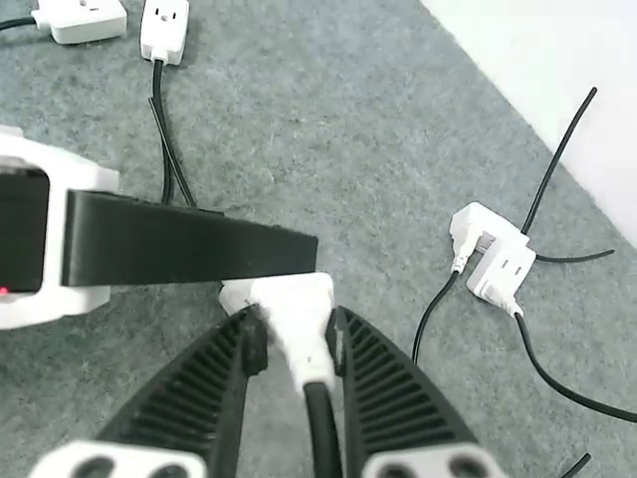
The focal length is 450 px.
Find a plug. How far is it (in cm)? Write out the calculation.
Location: (164, 19)
Edge pixels: (142, 28), (185, 32)
Size in the image = sqrt((185 - 142)**2 + (32 - 28)**2) = 43 px
Real size ~ 3.1 cm
Depth = focal length * real size / size in the image = 450 * 3.1 / 43 = 32.4 cm
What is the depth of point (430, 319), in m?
0.33
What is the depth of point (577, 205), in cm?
43.9
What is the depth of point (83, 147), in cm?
30.4
